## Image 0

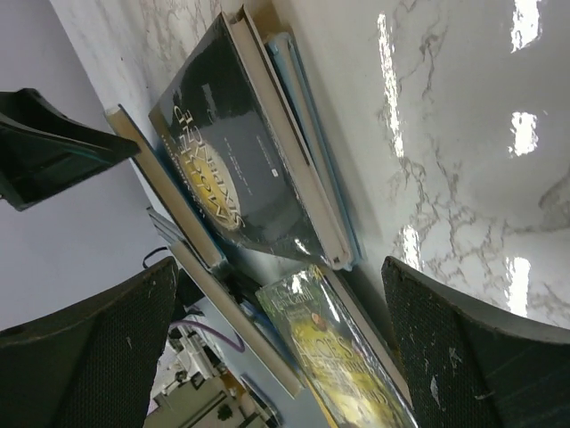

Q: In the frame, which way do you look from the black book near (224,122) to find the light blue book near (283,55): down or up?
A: Up
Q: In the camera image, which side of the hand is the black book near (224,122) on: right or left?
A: Left
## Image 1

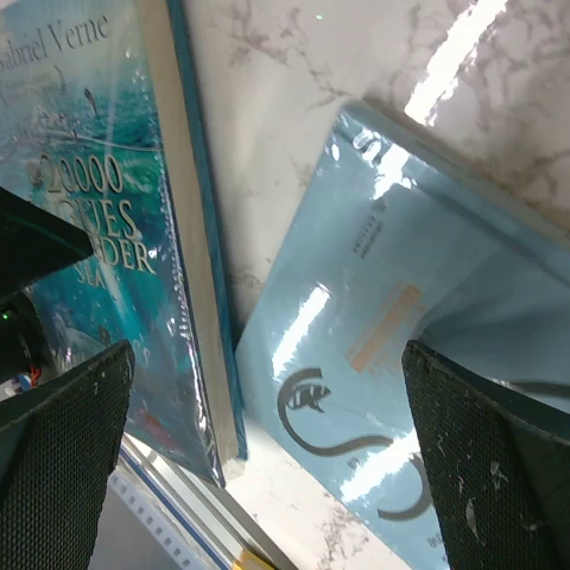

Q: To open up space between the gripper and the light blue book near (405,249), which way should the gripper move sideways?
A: Left
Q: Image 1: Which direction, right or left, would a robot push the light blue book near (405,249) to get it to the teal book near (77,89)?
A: Left
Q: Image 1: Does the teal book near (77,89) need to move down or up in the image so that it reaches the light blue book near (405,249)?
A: Down
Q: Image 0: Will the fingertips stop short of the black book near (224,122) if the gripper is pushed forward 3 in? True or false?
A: True
